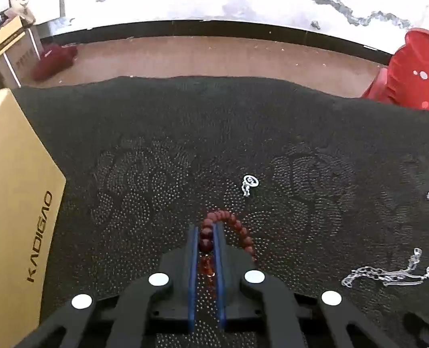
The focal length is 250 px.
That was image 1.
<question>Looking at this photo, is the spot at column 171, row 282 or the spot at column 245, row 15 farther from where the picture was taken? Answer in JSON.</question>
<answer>{"answer": "spot at column 245, row 15"}</answer>
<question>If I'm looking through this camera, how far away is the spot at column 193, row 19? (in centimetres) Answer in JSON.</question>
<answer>{"answer_cm": 118.7}</answer>
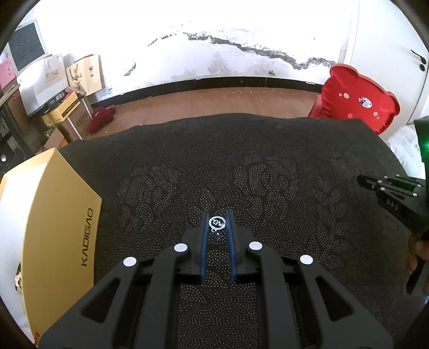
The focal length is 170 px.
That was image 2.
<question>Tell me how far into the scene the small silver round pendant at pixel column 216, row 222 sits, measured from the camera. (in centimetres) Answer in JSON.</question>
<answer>{"answer_cm": 12.0}</answer>
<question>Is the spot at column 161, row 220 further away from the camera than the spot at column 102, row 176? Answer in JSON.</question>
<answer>{"answer": false}</answer>
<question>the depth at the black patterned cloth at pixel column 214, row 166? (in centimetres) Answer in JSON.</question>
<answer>{"answer_cm": 22.4}</answer>
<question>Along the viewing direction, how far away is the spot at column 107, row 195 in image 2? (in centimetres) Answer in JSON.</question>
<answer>{"answer_cm": 20.1}</answer>
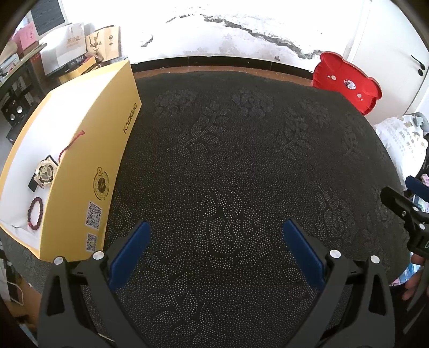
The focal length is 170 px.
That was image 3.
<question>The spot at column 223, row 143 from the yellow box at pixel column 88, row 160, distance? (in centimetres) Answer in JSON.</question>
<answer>{"answer_cm": 19.0}</answer>
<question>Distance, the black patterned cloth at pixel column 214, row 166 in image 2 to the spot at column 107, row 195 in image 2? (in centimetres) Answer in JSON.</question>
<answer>{"answer_cm": 16.2}</answer>
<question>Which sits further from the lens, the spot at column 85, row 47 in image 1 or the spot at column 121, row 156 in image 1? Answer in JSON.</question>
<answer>{"answer": "spot at column 85, row 47 in image 1"}</answer>
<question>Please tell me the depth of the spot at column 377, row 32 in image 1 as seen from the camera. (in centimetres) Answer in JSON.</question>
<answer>{"answer_cm": 115.9}</answer>
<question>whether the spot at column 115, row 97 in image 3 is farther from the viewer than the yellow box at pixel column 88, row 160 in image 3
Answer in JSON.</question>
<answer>{"answer": true}</answer>
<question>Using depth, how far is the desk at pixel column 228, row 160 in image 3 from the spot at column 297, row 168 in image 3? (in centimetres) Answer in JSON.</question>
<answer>{"answer_cm": 10.9}</answer>
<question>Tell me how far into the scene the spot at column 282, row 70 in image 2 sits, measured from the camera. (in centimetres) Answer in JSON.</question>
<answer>{"answer_cm": 119.0}</answer>
